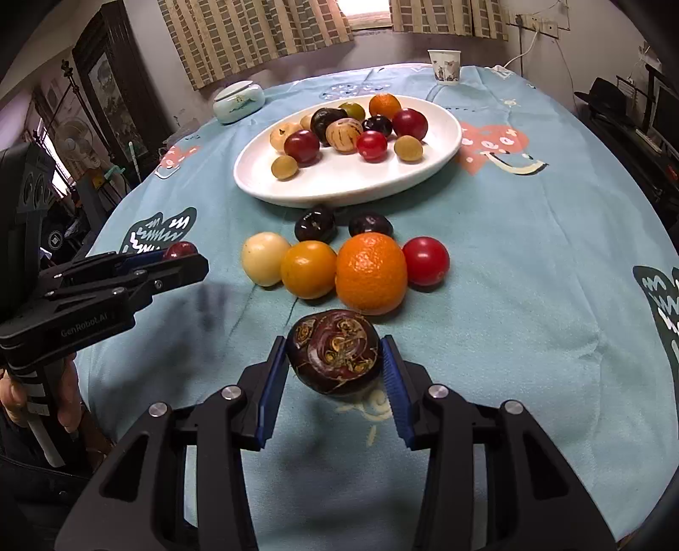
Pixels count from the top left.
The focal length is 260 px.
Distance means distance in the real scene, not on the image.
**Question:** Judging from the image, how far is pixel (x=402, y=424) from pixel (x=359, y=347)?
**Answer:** 4.0 cm.

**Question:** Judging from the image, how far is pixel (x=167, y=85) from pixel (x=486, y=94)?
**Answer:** 172.2 cm.

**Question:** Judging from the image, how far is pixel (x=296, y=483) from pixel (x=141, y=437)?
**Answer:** 9.1 cm.

